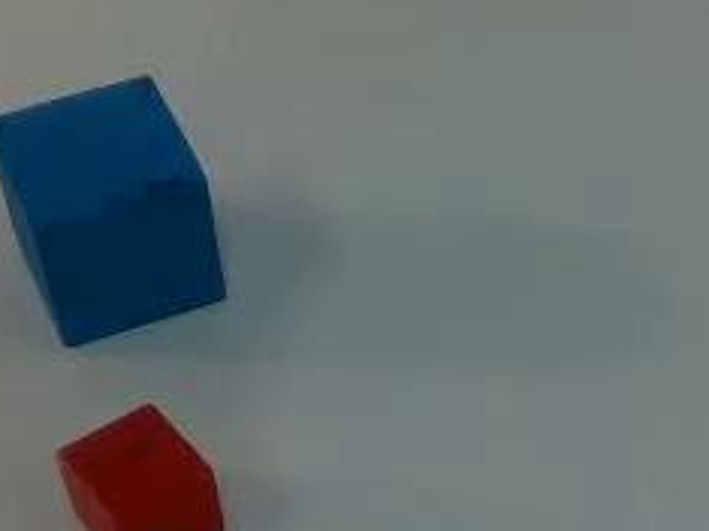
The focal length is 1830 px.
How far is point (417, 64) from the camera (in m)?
0.612
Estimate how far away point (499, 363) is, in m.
0.523
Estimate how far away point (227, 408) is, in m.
0.513
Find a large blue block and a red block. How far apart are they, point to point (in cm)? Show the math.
Large blue block: at (110, 206), depth ≈ 49.5 cm
Red block: at (140, 490), depth ≈ 46.0 cm
Offset in the image plane ≈ 7.7 cm
Depth offset = 49.5 - 46.0 = 3.5 cm
Straight-line distance = √(offset in the image plane² + depth offset²) = √(7.7² + 3.5²) = 8.5 cm
